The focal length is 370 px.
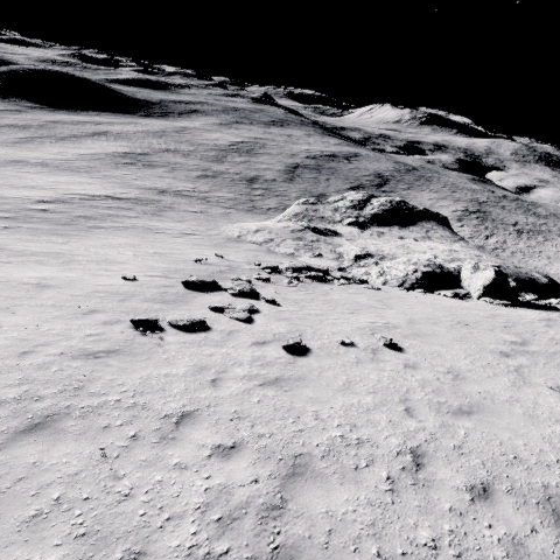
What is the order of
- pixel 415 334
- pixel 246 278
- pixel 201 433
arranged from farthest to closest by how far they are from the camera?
pixel 246 278, pixel 415 334, pixel 201 433

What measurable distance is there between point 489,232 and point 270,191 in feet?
110

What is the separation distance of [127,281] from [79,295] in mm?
2369

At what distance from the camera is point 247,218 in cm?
4019

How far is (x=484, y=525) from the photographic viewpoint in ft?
18.3

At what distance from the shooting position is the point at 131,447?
616 cm

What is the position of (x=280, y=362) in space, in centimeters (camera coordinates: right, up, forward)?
(4, -198, 945)

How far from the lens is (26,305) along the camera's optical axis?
11.2 m

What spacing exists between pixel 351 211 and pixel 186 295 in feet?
103

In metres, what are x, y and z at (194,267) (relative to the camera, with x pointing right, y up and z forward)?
(-4.22, 0.69, 18.82)

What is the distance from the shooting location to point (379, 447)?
22.4 ft

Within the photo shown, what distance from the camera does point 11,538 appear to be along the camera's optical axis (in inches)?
183

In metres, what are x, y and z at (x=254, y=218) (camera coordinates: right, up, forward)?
(-2.70, 6.94, 41.08)

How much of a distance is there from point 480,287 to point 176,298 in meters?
16.5

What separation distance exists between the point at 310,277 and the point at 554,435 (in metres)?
13.7

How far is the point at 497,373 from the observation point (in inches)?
407

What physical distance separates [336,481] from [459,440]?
9.39ft

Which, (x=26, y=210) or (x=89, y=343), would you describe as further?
(x=26, y=210)

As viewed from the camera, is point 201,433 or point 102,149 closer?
point 201,433

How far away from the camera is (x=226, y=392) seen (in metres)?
7.87

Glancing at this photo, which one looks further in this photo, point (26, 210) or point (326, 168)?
point (326, 168)

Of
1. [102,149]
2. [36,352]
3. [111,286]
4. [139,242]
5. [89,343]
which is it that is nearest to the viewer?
[36,352]

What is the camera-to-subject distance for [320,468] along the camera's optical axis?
620 centimetres
